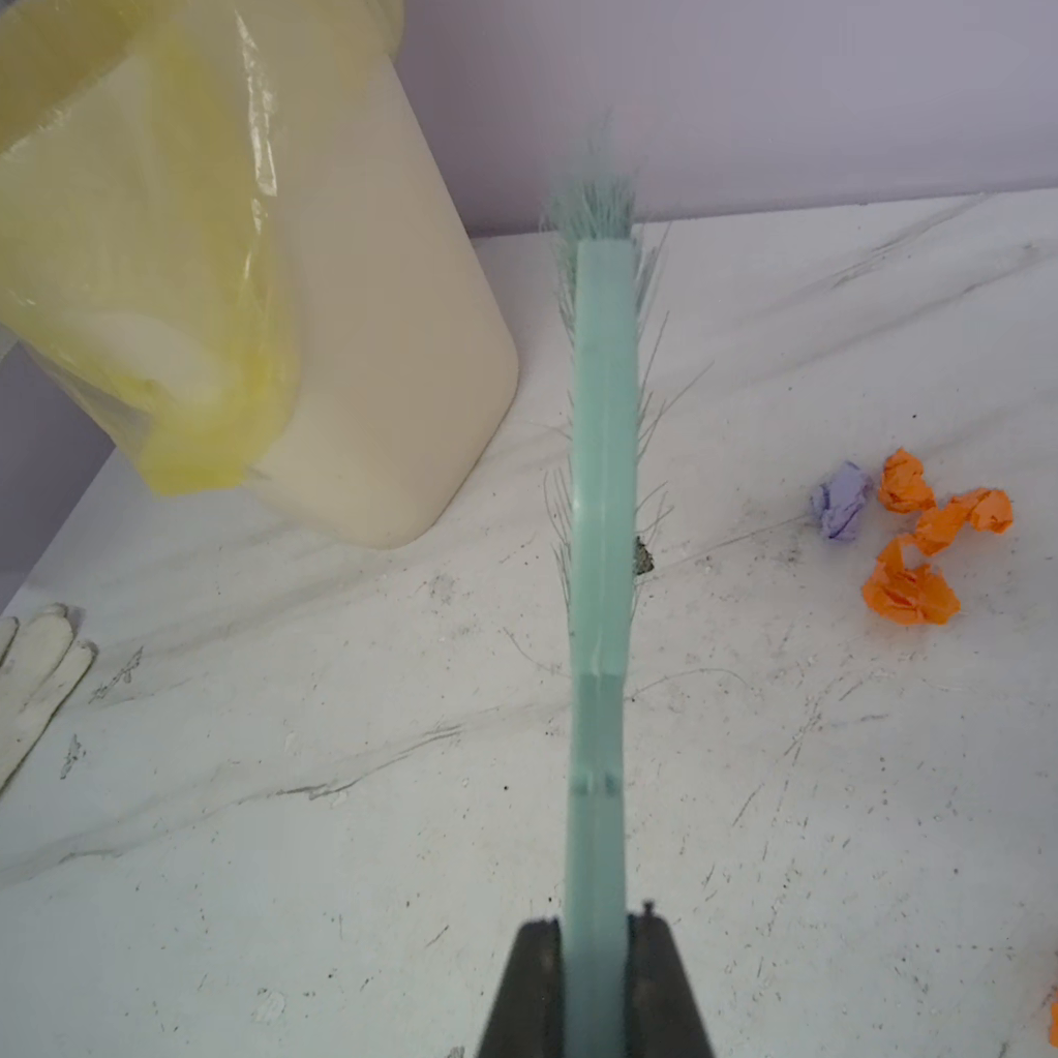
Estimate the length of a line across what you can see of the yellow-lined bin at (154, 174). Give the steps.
Physical span ≈ 21.2 cm
Edge pixels: (79, 402), (391, 63)
Span in the image = √((391 − 79)² + (402 − 63)²) = 461 px
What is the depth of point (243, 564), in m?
0.51
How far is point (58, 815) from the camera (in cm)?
44.6
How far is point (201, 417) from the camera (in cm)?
32.9
